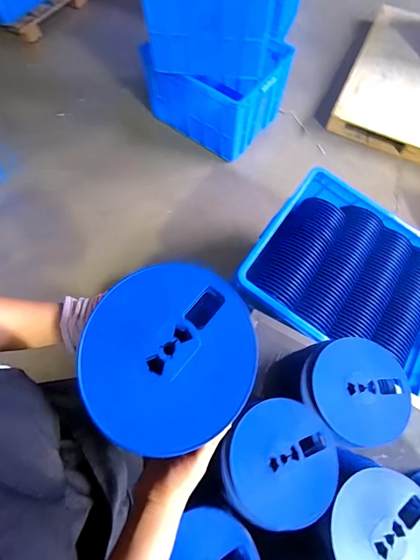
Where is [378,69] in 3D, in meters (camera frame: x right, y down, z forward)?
(0.930, -1.167, 1.546)

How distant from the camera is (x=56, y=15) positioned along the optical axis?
181.8 cm

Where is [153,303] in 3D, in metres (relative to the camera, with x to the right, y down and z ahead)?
(-0.062, 0.020, 0.349)

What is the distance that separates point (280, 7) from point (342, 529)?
1.98 m

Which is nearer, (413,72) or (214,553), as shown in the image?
(214,553)

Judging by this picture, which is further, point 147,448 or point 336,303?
point 336,303

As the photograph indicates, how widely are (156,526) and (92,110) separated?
1.80 metres

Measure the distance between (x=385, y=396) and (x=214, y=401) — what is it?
43.0cm

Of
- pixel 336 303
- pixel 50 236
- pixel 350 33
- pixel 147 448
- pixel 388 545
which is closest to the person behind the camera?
pixel 147 448

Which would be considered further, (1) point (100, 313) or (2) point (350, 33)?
(2) point (350, 33)

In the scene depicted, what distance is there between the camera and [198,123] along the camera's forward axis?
1435 millimetres

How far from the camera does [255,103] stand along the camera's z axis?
1.26 metres

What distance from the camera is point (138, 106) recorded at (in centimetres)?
152.4

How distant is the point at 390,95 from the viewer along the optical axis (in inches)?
60.54

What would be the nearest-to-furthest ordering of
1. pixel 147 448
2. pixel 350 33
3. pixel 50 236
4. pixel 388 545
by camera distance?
pixel 147 448
pixel 388 545
pixel 50 236
pixel 350 33

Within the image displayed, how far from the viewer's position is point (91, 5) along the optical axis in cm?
190.9

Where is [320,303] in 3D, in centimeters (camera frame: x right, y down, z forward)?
(32.8, 5.8, 95.0)

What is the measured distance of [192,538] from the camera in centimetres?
55.0

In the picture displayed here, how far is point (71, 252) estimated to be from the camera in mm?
1465

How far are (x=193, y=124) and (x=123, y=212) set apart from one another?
0.56m

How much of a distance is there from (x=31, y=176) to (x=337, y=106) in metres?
1.63

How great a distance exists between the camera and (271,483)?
0.57m

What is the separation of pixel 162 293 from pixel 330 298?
2.409ft
